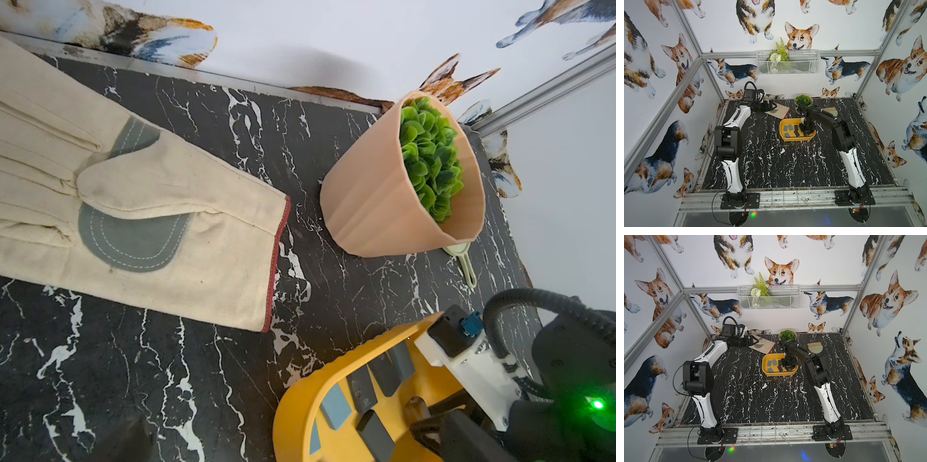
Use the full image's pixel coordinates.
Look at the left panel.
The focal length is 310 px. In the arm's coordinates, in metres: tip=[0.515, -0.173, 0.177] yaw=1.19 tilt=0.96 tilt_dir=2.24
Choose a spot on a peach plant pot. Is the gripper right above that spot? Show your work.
Peach plant pot: pixel (383, 203)
Spot straight below the gripper: (170, 392)
Gap right in the image ≈ 0.127 m
Gap up in the image ≈ 0.137 m
Image right, in the arm's axes = (cos(yaw), sin(yaw)) = (cos(1.19), sin(1.19)) = (0.372, 0.928)
Image up, in the arm's axes = (-sin(yaw), cos(yaw)) = (-0.928, 0.372)
Move = gap right * image right + gap up * image up = 0.127 * (0.372, 0.928) + 0.137 * (-0.928, 0.372) = (-0.080, 0.169) m
Goal = tip + move = (0.515, -0.173) + (-0.080, 0.169) = (0.435, -0.004) m
Distance to move = sqrt((-0.080)^2 + 0.169^2) = 0.187 m
Lined up (within 0.02 m)? 0.187 >= 0.02, so no
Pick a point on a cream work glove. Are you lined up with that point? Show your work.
Cream work glove: pixel (84, 193)
Spot straight below the gripper: (170, 392)
Gap right in the image ≈ -0.074 m
Gap up in the image ≈ 0.120 m
Image right, in the arm's axes = (cos(yaw), sin(yaw)) = (cos(1.19), sin(1.19)) = (0.372, 0.928)
Image up, in the arm's axes = (-sin(yaw), cos(yaw)) = (-0.928, 0.372)
Move = gap right * image right + gap up * image up = -0.074 * (0.372, 0.928) + 0.120 * (-0.928, 0.372) = (-0.139, -0.024) m
Goal = tip + move = (0.515, -0.173) + (-0.139, -0.024) = (0.376, -0.197) m
Distance to move = sqrt((-0.139)^2 + (-0.024)^2) = 0.141 m
Lined up (within 0.02 m)? 0.141 >= 0.02, so no
